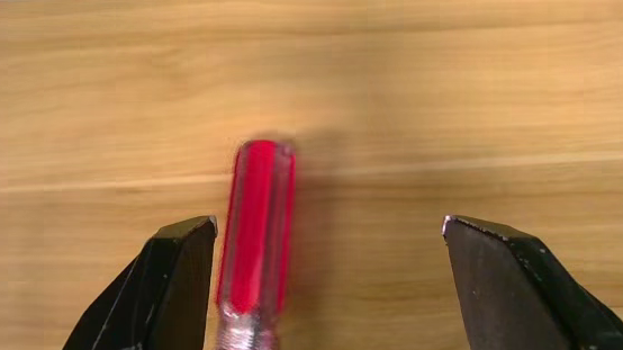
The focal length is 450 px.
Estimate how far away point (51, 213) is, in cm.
17.7
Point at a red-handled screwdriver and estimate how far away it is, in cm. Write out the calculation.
Position in the image: (252, 281)
Edges: (221, 271), (284, 280)
Span in pixels = √((284 - 221)² + (280 - 271)²) = 64 px
Real span ≈ 2.2 cm
Depth = focal length · real span / span in pixels = 450 · 2.2 / 64 = 15.5 cm
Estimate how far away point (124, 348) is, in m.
0.062
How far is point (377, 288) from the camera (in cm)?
15.1
